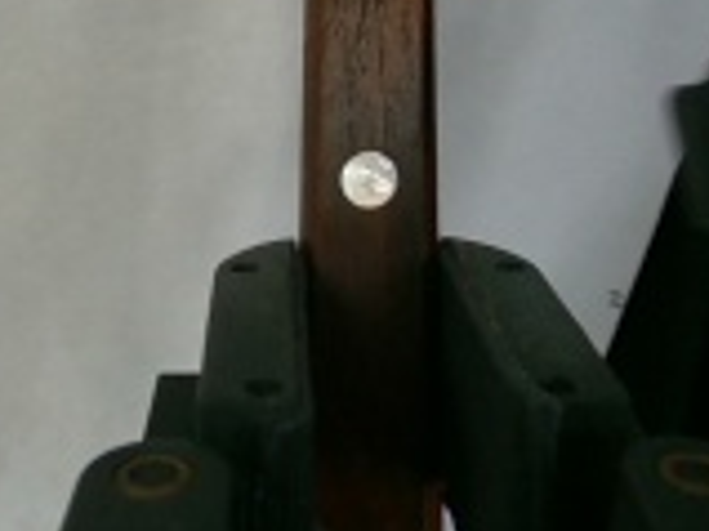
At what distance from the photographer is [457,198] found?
16.5 centimetres

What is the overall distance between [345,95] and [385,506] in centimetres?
3.7

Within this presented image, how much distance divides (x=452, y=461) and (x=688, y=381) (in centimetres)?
16.8

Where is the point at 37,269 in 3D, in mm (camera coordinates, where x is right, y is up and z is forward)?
(-50, -1, 148)

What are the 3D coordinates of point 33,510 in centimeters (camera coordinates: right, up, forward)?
(-5.0, -3.8, 14.9)

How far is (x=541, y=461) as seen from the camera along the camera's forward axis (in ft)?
0.229

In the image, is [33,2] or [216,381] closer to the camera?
[216,381]

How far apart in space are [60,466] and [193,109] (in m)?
0.060

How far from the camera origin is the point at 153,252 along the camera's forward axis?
0.153 metres

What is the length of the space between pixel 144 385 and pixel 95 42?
55 millimetres

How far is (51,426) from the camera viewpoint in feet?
0.490

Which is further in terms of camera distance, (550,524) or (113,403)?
(113,403)

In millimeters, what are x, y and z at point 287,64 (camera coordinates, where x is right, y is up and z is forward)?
(-11, 33, 157)

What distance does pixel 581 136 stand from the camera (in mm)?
171

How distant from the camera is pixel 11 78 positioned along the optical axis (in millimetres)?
146

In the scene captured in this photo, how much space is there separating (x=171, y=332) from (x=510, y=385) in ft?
0.297

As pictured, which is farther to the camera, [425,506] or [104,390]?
[104,390]

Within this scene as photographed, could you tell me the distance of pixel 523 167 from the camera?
0.168 meters

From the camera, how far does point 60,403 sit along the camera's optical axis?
15.0 centimetres

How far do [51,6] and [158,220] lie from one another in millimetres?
37

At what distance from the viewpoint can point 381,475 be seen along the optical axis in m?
0.088
